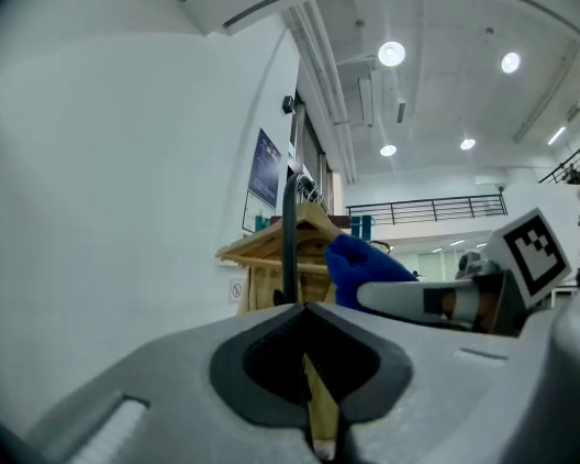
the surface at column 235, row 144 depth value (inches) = 31
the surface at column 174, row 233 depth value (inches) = 21
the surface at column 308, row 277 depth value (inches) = 20
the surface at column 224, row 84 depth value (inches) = 26
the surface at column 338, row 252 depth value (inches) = 7
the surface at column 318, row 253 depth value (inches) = 21
